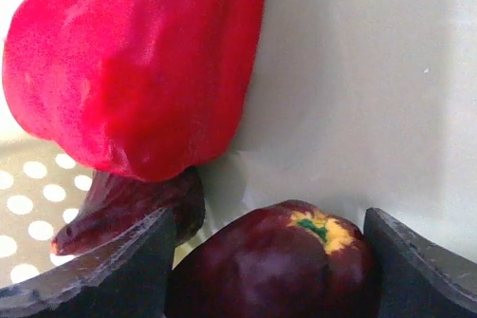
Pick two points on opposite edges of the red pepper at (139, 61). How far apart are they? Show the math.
Real size ~ 7.8 cm
Edges: (3, 61), (253, 61)
Size in pixels = 253 - 3 = 250 px
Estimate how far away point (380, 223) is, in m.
0.12
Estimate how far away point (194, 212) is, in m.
0.16
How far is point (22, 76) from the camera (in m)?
0.12
